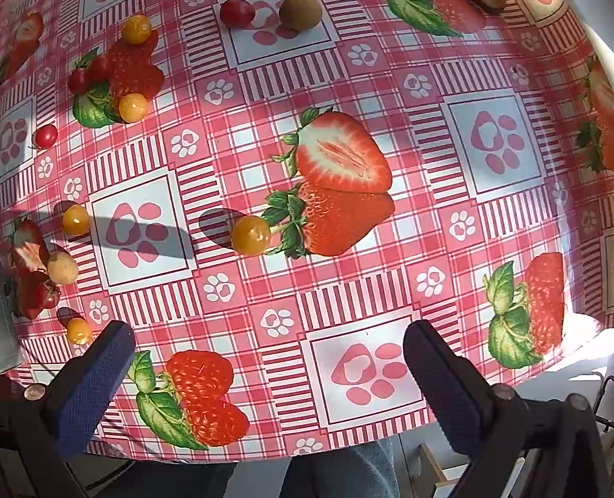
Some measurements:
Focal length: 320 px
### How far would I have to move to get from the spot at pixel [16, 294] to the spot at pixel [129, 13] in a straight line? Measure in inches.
Roughly 10.6 in.

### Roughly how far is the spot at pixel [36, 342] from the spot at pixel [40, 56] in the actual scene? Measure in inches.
Roughly 10.8 in.

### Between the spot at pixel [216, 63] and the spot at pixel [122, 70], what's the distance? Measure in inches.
Roughly 3.1 in.

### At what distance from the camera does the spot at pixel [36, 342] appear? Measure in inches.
Roughly 7.8 in.

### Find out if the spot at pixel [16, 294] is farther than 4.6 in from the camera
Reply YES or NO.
YES.

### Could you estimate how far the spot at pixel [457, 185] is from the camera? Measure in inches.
Roughly 7.4 in.

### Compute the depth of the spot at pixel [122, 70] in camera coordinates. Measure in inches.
Roughly 7.3 in.

